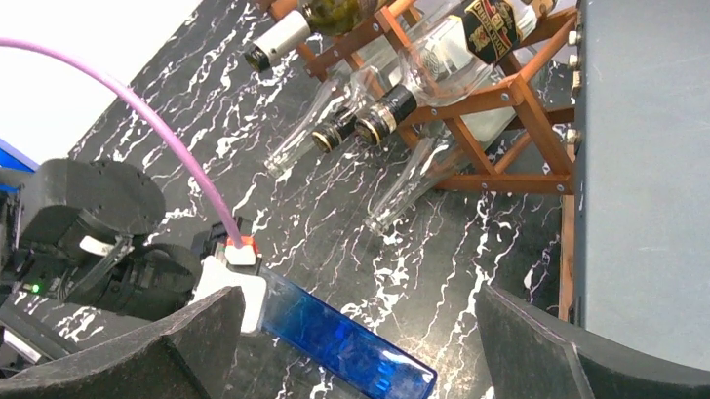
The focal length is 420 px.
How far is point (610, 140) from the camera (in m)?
0.247
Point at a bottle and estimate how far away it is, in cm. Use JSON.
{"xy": [448, 60], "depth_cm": 37.4}
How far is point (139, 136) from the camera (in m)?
0.708
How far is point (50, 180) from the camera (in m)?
0.244
